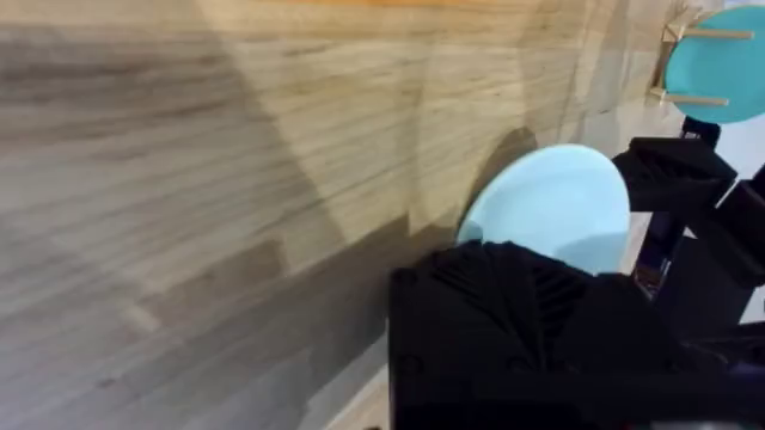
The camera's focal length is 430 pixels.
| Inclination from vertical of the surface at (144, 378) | 90 deg |
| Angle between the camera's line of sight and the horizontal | 34 deg |
